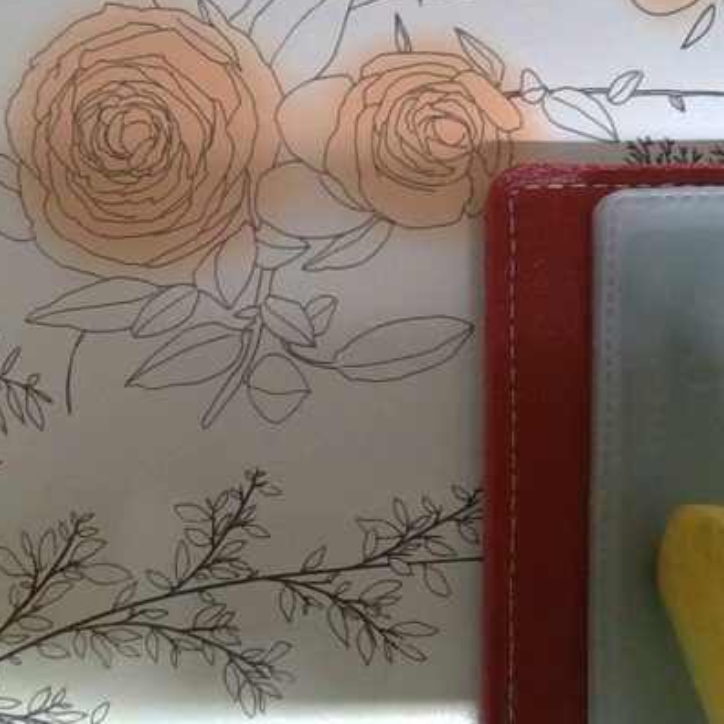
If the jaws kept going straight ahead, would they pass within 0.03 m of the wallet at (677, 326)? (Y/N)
N
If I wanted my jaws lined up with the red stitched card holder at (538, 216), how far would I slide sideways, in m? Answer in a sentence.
The left/right displacement of the red stitched card holder at (538, 216) relative to the tool tip is 0.031 m to the right.
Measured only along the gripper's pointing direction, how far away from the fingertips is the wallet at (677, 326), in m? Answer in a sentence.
Projected onto the approach axis, the distance from the fingertips to the wallet at (677, 326) comes to 0.011 m.
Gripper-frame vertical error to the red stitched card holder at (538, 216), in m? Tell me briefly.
It's 0.039 m up in the gripper's frame.
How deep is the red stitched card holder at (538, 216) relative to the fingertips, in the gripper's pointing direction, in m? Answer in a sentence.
Only counting the approach direction, the red stitched card holder at (538, 216) is forward of the fingertip plane by 0.021 m.
